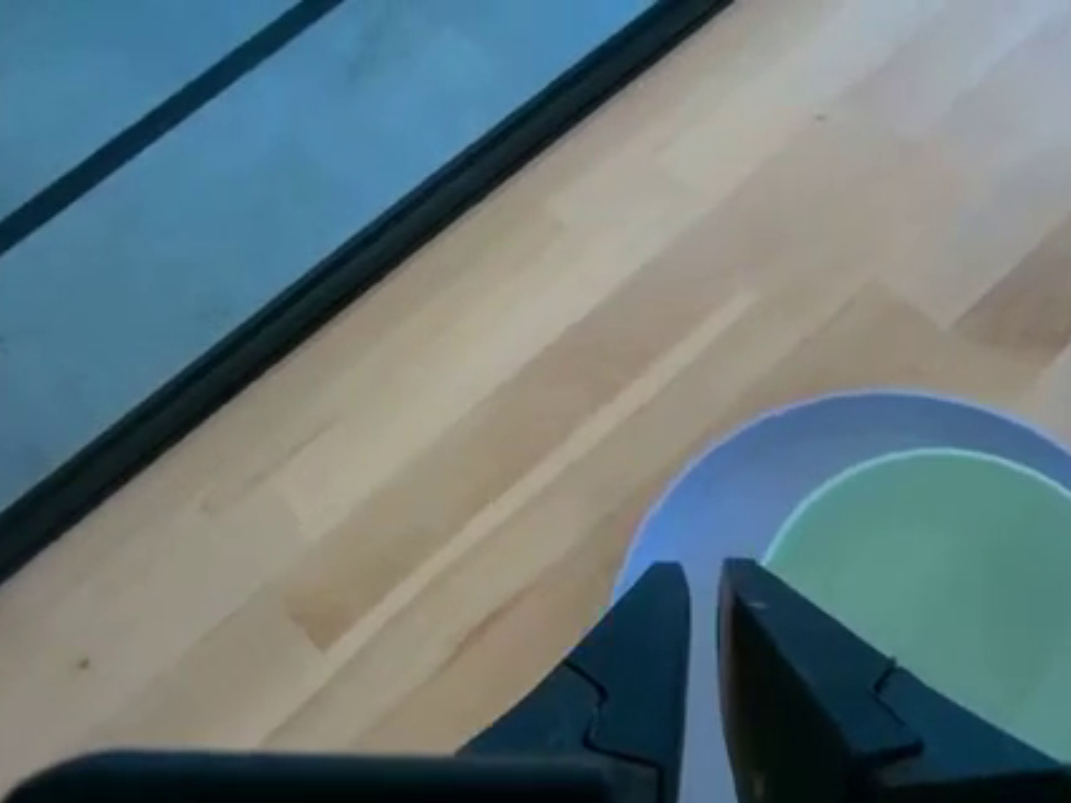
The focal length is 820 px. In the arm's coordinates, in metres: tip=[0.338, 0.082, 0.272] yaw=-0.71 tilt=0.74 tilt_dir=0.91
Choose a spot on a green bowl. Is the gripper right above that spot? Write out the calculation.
Green bowl: at (943, 546)
Where the gripper would land: (677, 744)
Gap right in the picture ≈ 0.111 m
Gap up in the picture ≈ 0.073 m
Picture right, in the arm's axes = (cos(yaw), sin(yaw)) = (cos(-0.71), sin(-0.71)) = (0.758, -0.652)
Picture up, in the arm's axes = (-sin(yaw), cos(yaw)) = (0.652, 0.758)
Move = gap right × picture right + gap up × picture up = 0.111 × (0.758, -0.652) + 0.073 × (0.652, 0.758) = (0.132, -0.017) m
Target = tip + move = (0.338, 0.082) + (0.132, -0.017) = (0.470, 0.065) m
Distance to move = √(0.132² + (-0.017)²) = 0.133 m
Lined up (within 0.02 m)? 0.133 ≥ 0.02, so no
